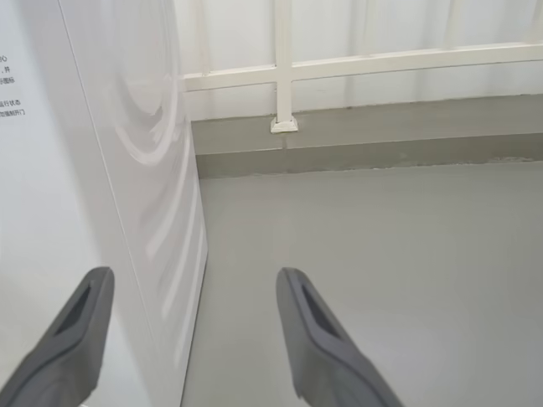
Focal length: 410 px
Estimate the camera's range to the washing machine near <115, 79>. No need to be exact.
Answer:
0.35 m or so.
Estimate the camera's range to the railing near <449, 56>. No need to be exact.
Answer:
1.16 m or so.
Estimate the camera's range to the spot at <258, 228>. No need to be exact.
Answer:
0.93 m or so.
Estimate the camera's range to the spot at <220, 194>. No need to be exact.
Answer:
1.07 m or so.
